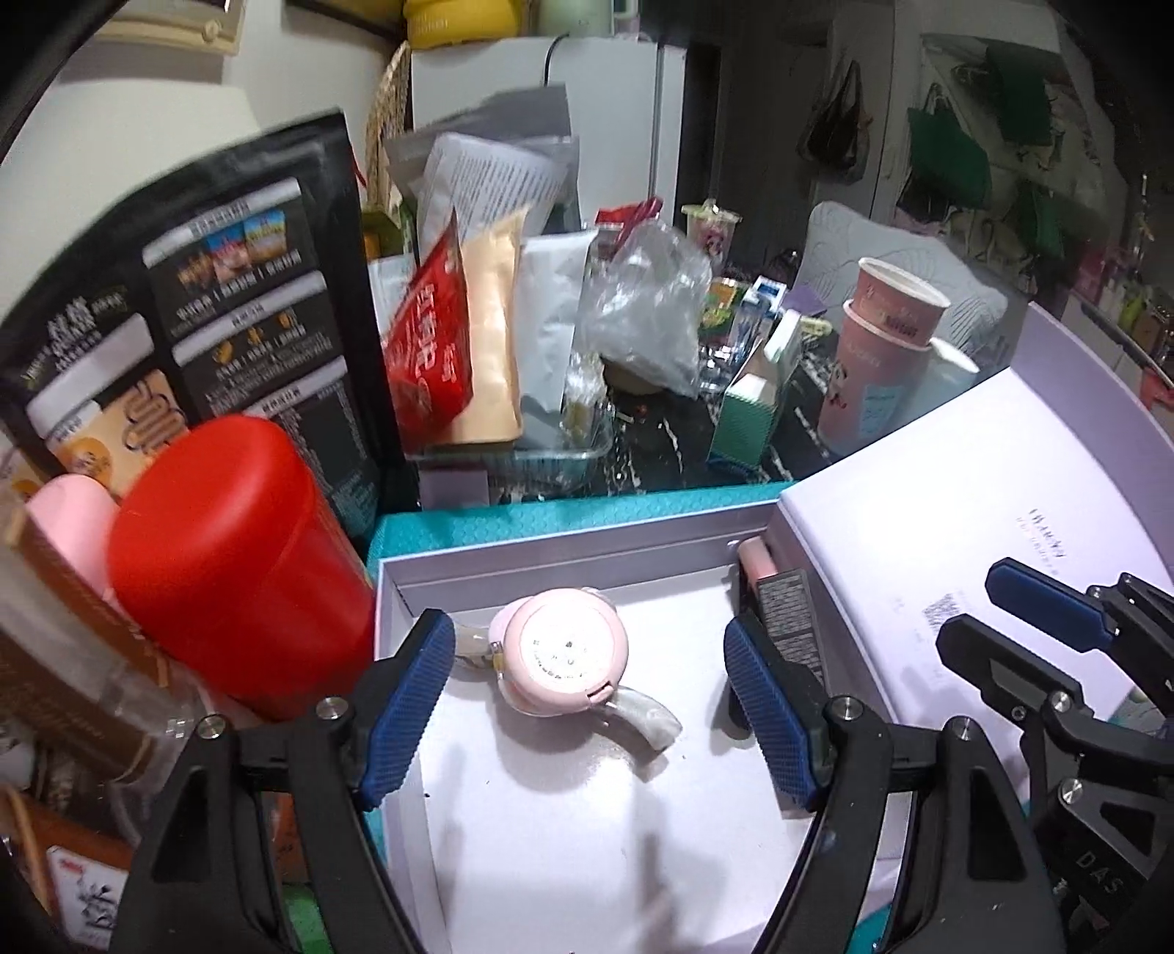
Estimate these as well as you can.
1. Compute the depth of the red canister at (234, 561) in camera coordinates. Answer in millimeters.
Roughly 110 mm from the viewpoint.
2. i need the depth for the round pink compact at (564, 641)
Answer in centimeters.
16.7 cm or so.
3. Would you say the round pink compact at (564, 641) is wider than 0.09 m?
no
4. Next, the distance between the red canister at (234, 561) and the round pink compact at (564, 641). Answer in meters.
Just about 0.123 m.
